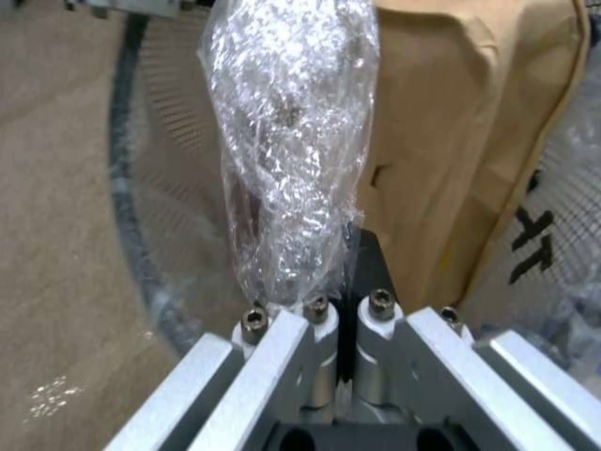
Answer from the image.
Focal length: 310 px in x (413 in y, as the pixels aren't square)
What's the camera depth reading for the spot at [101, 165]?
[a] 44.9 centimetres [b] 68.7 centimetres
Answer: b
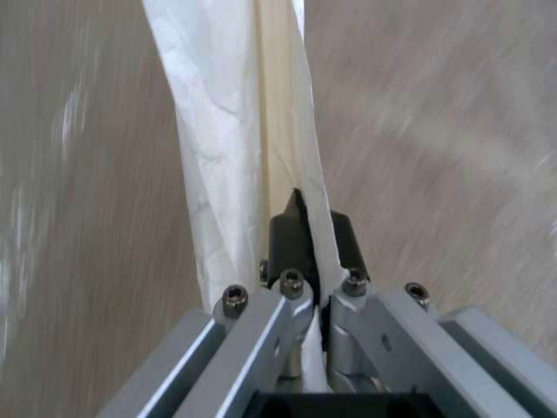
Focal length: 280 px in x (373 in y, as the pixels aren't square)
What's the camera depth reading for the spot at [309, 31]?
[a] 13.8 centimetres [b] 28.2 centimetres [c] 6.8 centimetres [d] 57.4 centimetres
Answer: b
